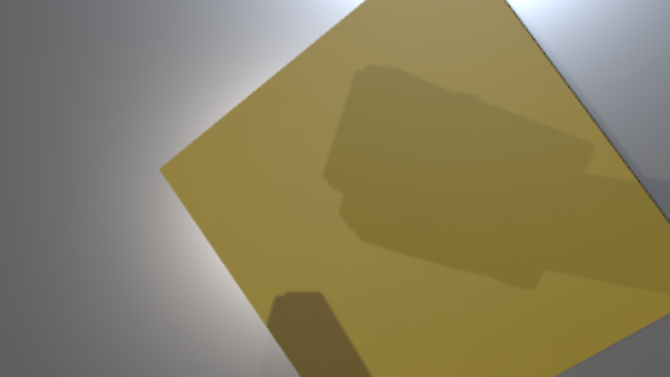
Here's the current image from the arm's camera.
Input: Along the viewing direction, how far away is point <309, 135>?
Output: 196 millimetres
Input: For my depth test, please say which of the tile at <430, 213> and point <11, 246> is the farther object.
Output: point <11, 246>
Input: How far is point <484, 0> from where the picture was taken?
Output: 178 millimetres
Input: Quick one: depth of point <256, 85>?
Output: 201 millimetres
